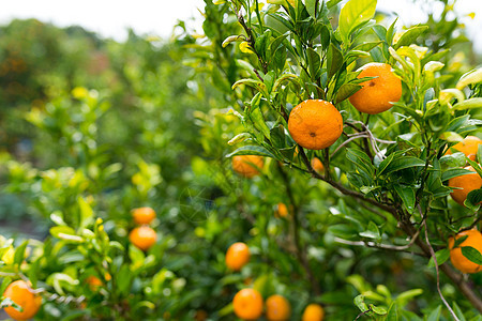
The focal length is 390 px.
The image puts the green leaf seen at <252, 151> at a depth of 412 millimetres.
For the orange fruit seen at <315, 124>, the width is 51 millimetres.
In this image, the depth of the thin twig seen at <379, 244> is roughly 480 millimetres.
